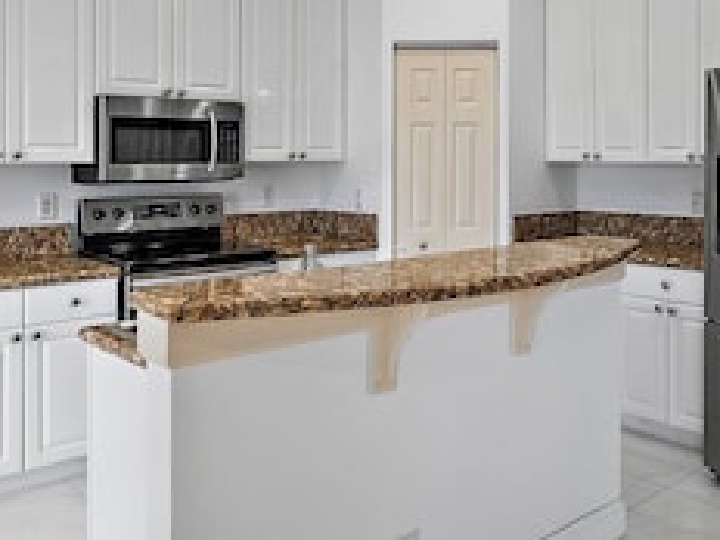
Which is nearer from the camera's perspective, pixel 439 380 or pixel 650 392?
pixel 439 380

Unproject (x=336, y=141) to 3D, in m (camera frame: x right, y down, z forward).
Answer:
(-0.12, -0.77, 5.06)

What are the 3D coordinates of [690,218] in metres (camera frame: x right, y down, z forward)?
(1.85, -0.29, 4.64)

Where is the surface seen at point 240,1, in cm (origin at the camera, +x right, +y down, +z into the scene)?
(-62, -145, 456)

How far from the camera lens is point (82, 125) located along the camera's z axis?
4.13 metres

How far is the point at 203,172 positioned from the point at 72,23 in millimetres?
942

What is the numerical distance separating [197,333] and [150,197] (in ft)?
9.19

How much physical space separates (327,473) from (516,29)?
3.13 meters

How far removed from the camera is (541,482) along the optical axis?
2931mm

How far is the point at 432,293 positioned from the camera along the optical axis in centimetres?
228

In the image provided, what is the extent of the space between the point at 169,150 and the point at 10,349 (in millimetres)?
1203

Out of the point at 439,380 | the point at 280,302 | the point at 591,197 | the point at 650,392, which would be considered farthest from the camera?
the point at 591,197

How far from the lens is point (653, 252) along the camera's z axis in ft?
14.6

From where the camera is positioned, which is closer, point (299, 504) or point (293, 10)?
point (299, 504)

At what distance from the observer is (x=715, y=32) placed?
4025 millimetres

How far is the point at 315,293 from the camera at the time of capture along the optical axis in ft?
7.05

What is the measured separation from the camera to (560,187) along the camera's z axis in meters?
5.07

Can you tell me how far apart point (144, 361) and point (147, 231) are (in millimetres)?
2608

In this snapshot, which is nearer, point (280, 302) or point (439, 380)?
point (280, 302)

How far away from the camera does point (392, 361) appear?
2.38 metres

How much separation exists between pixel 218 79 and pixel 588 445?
2672 millimetres

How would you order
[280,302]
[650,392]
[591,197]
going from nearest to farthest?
[280,302], [650,392], [591,197]

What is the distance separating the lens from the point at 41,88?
3998mm
